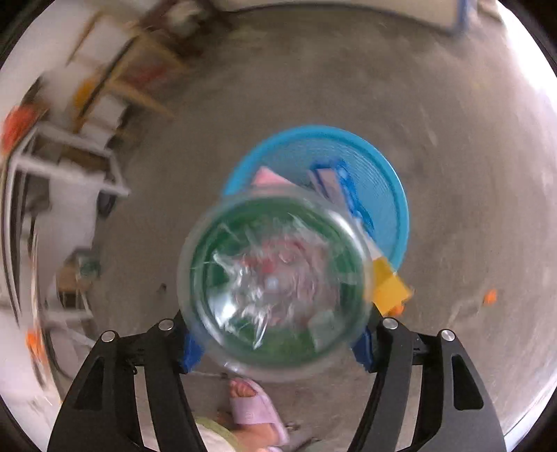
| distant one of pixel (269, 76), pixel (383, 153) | Pixel (269, 76). |
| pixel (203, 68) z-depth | 799 mm. |
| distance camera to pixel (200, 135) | 686 mm. |
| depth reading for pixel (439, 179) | 339 mm. |
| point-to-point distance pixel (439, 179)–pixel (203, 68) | 1090 mm. |
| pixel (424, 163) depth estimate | 357 mm. |
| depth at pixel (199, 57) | 835 mm. |
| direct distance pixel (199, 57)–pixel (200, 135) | 643 mm. |
